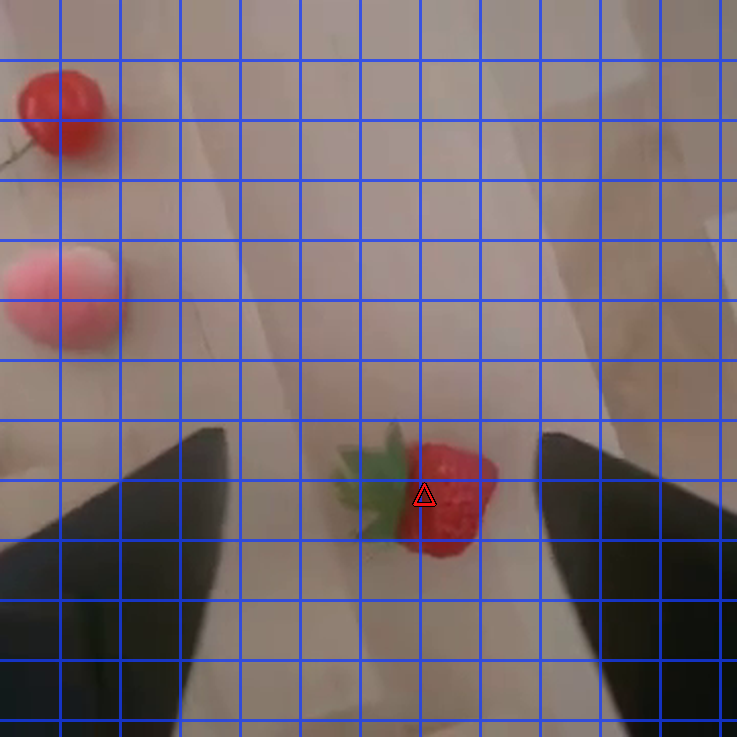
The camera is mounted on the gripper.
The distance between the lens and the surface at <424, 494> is 7.2 inches.
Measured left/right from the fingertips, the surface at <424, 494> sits 0.6 inches right.
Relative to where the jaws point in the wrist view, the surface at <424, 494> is 1.6 inches down.
